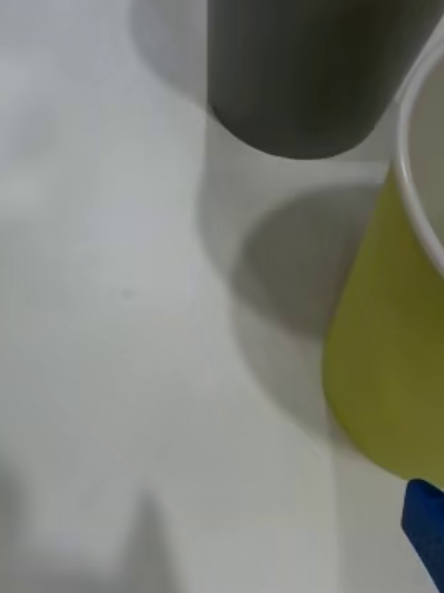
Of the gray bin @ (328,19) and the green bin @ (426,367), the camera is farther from the gray bin.
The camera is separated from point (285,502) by 423 millimetres.
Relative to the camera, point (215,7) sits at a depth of 484 millimetres.
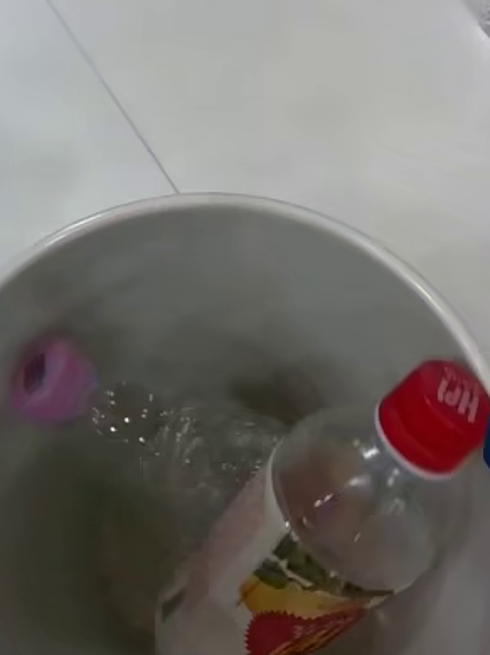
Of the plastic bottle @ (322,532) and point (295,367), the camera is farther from point (295,367).
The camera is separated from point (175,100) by 556 millimetres.
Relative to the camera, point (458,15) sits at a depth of 595 millimetres.
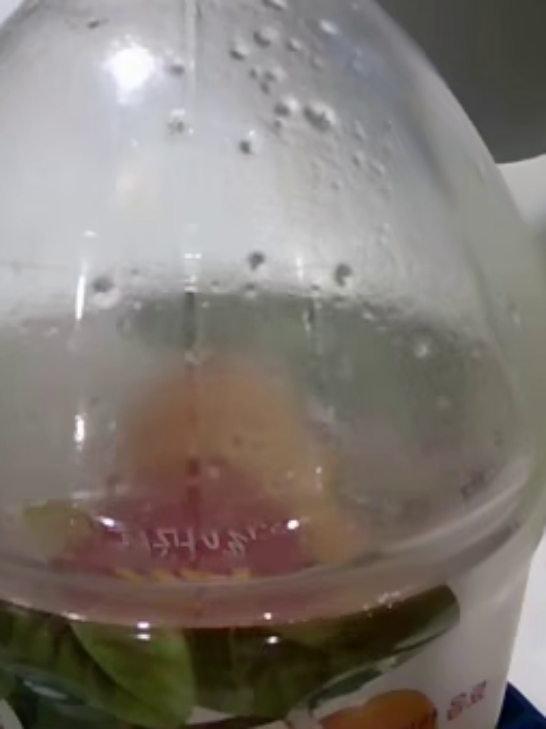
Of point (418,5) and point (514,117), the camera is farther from point (514,117).
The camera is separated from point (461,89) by 389 millimetres.
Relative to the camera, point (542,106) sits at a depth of 405 millimetres.
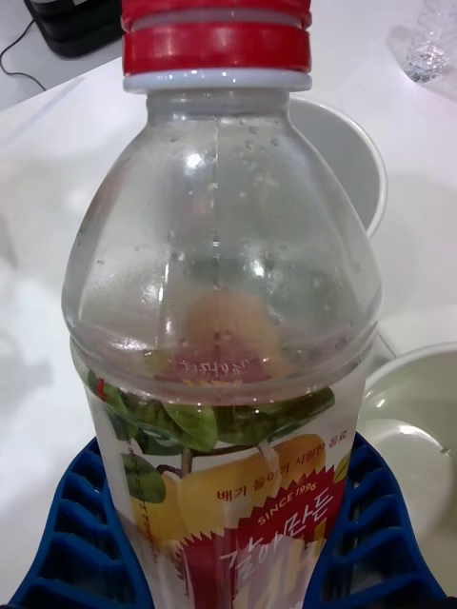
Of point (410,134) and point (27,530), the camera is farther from point (410,134).
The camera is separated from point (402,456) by 404 millimetres.
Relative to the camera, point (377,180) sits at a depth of 304 millimetres.
